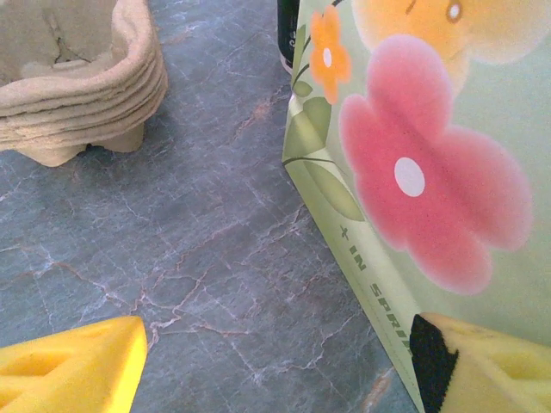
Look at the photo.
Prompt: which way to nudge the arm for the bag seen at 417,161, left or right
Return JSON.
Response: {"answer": "right"}

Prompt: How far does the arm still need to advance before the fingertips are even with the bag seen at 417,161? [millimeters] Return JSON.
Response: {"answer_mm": 19}

